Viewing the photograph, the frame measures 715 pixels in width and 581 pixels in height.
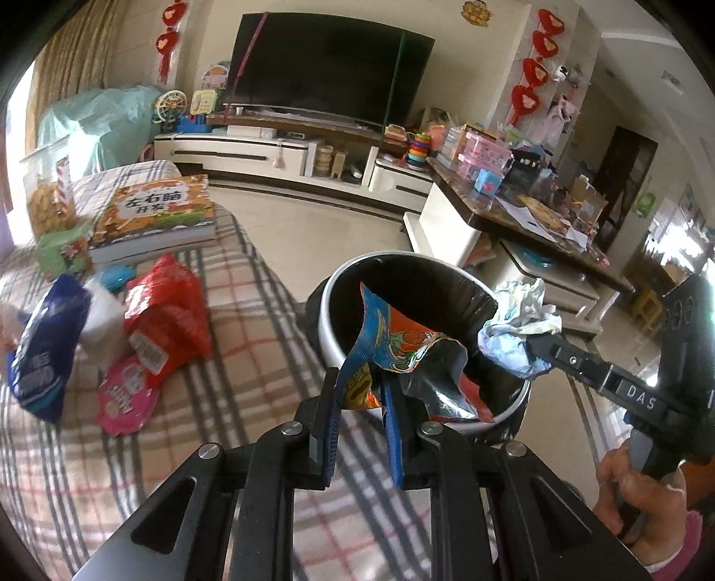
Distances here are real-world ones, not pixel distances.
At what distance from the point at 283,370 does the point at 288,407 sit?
0.025 metres

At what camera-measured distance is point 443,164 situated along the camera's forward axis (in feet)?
3.617

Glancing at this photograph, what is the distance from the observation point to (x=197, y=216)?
0.856 ft

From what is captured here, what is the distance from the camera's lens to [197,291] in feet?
0.532

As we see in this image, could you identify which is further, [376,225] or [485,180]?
[376,225]

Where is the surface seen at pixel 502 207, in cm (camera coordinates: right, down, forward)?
(51.4, -36.7, 86.1)

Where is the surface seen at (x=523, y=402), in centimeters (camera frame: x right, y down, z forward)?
(13.0, 7.5, 18.4)

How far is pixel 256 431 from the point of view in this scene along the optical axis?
151 mm

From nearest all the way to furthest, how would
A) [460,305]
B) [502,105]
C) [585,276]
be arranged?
[460,305]
[585,276]
[502,105]

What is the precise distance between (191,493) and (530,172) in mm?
1511

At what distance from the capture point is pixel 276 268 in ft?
3.382

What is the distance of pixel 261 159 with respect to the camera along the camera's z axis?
136.6cm

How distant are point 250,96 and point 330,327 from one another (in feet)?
5.845

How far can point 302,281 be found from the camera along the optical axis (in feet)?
3.312

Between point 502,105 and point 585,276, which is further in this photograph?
point 502,105

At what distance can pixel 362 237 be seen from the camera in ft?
4.430

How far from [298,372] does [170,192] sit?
314mm

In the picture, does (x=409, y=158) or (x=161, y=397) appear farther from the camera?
(x=409, y=158)

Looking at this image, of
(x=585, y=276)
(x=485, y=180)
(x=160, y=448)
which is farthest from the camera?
(x=585, y=276)

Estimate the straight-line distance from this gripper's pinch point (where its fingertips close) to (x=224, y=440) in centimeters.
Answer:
9.7

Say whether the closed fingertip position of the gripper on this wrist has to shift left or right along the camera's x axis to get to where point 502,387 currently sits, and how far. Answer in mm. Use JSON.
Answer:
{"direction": "right", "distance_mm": 131}

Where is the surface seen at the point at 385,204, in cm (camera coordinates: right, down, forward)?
(14.2, -62.0, 155.9)

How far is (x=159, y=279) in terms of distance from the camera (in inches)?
5.45

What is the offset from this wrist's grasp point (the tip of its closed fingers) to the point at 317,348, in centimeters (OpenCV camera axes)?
(-3.2, -0.5, 6.9)

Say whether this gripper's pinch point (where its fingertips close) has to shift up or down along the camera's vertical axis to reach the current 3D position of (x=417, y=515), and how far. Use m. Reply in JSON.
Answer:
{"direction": "down", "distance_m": 0.092}

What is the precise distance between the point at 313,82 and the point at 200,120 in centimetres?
75.2

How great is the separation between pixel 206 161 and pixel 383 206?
1160mm
